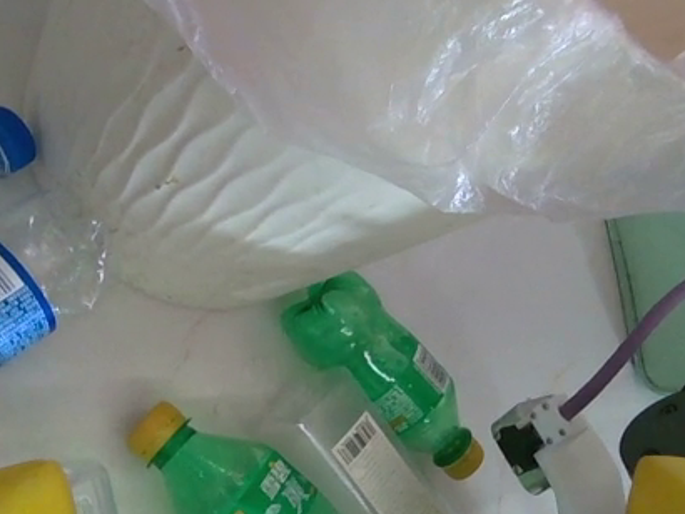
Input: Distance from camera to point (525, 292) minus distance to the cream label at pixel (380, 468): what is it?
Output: ~0.224 meters
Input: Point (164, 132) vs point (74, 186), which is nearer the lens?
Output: point (164, 132)
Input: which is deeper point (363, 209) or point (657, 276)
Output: point (657, 276)
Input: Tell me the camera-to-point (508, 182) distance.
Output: ~0.179 meters
